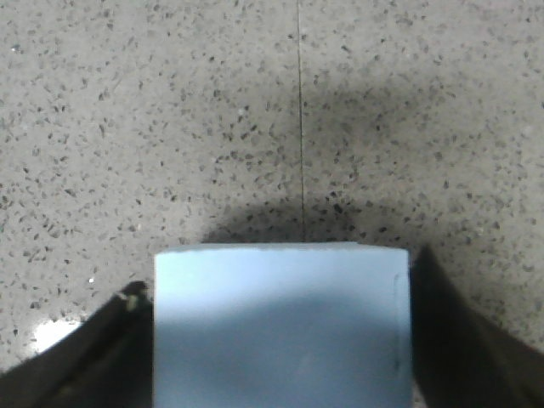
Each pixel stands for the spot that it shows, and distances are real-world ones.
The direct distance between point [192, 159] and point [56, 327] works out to 0.077 metres.
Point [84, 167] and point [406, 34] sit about 0.134 metres from each other.
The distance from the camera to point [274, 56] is 0.164 metres.
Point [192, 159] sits 0.159 metres from the camera.
